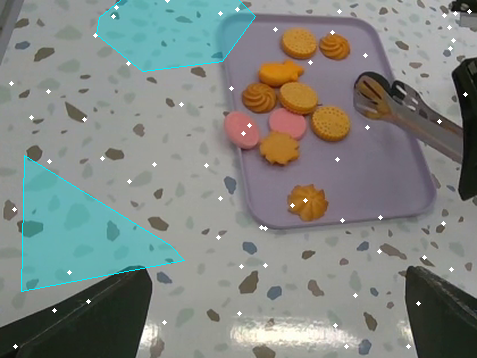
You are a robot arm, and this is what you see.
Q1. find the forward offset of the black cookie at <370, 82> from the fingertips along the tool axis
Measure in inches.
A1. 12.7 inches

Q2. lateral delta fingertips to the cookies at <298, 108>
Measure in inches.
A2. 0.3 inches right

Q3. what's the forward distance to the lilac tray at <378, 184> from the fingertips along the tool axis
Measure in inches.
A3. 10.7 inches

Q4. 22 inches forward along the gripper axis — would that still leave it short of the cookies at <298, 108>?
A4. nope

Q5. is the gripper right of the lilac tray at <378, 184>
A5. nope

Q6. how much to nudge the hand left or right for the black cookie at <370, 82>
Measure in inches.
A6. 3.3 inches right

